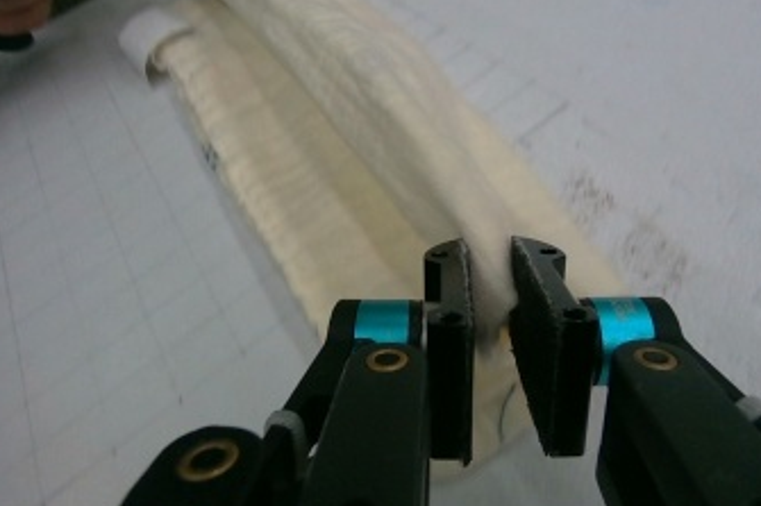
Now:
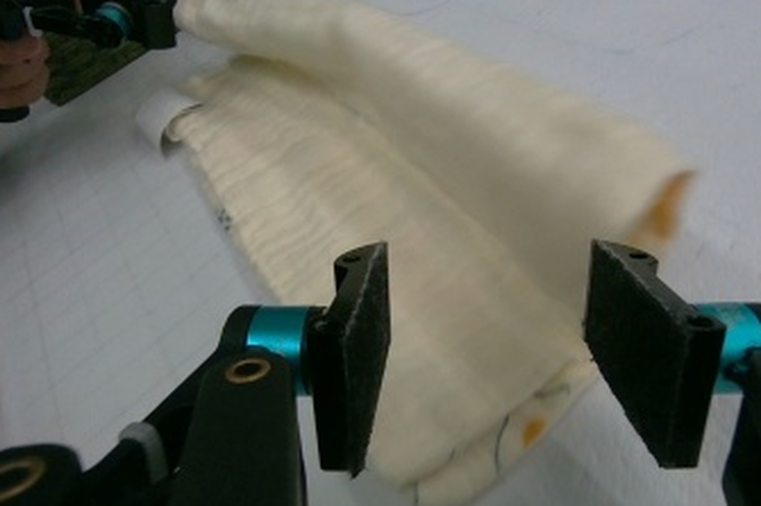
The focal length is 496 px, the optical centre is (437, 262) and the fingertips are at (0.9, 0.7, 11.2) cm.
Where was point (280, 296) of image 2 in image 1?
[269, 240]
